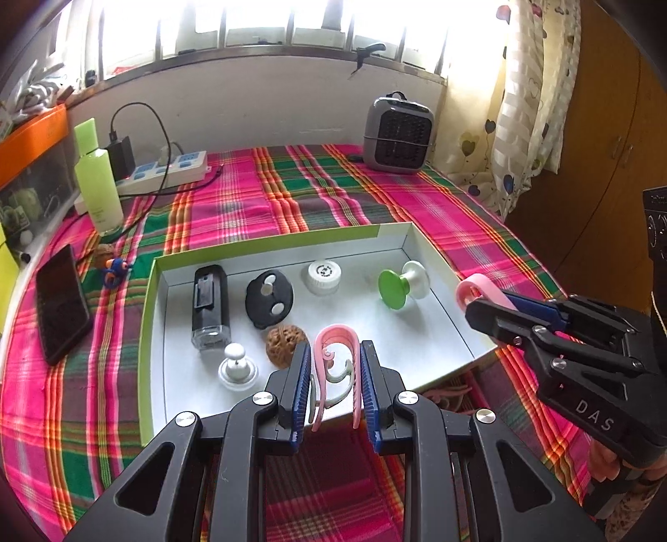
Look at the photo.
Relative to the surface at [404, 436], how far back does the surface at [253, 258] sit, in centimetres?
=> About 14.4 cm
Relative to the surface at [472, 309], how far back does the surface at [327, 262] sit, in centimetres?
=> About 8.0 cm
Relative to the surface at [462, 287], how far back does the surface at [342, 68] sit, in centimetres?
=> About 28.0 cm
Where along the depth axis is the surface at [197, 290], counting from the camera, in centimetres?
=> About 17.1 cm
